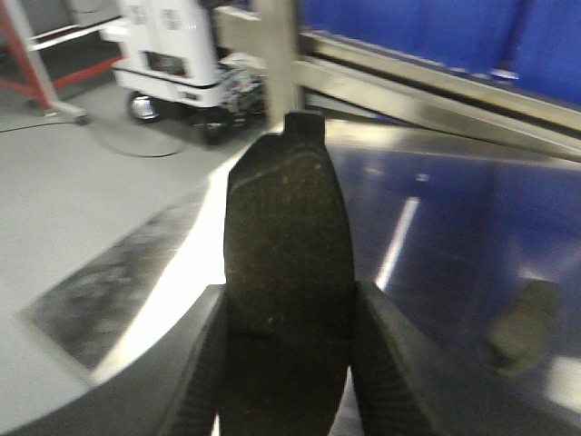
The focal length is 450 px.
Prompt: Quick check: how far is the point at (352,46) from the point at (153,167)? Give it in mm. Leave out the unit.
Response: 1751

Prompt: Which is nearer to us in this shot, the point at (470,410) or the point at (431,120)?
Response: point at (470,410)

Prompt: distance camera the point at (153,167)
Give it in mm. Leave out the unit.
Response: 2272

Prompt: Quick check: how far is the point at (431,120) from the point at (186,161)? Give it in mm. Leave out the unit.
Response: 1807

Prompt: Is the point at (186,161) more distant from the camera than 3500 mm? Write 1 for yes and 0 for no.
Response: 0

Prompt: Estimate how far from the lens the point at (352,46) is. Give it in mm. Leave out the unit.
Response: 709

